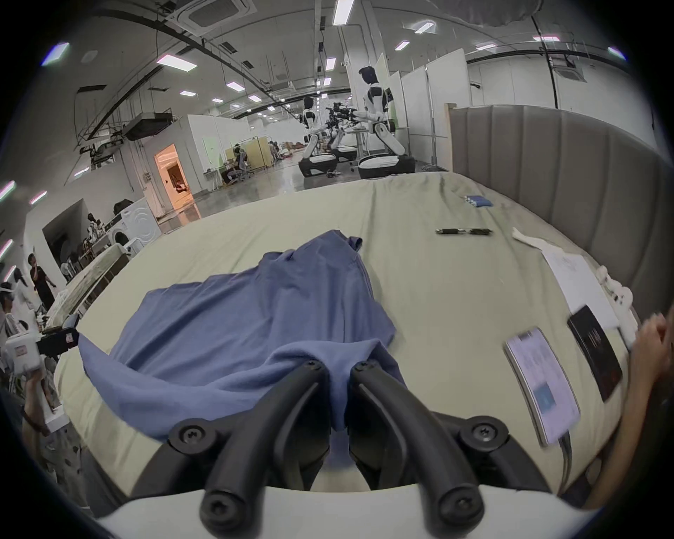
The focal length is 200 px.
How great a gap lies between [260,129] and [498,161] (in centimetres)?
805.6

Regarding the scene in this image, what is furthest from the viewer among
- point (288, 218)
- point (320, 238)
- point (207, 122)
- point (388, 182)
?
point (207, 122)

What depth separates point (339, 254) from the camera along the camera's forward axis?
0.368 m

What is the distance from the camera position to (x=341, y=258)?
0.361m

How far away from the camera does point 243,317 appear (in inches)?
12.00

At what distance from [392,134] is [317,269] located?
8.214 ft

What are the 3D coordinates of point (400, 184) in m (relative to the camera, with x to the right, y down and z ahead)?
(0.263, -0.356, 0.760)

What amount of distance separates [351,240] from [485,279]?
0.270 m

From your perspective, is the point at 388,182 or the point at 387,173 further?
the point at 387,173

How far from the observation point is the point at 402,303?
11.03 inches

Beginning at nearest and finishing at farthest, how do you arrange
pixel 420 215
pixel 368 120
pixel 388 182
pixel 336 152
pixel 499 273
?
pixel 499 273 → pixel 420 215 → pixel 388 182 → pixel 368 120 → pixel 336 152

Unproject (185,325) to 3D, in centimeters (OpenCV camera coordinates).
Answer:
(-28.9, 10.7, 30.1)

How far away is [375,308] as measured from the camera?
0.263m

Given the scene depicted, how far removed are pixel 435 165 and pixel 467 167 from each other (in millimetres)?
2611

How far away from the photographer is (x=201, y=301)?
1.104ft

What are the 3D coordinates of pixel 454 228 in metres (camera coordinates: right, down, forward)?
(0.270, -0.094, 0.403)

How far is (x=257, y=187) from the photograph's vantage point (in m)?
4.171

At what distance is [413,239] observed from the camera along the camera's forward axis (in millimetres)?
408

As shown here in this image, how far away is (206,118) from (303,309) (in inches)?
343.34

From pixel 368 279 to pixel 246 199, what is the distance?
387.3cm

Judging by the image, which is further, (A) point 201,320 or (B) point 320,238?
(B) point 320,238

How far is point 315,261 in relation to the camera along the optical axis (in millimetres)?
364

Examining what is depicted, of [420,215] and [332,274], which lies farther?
[420,215]
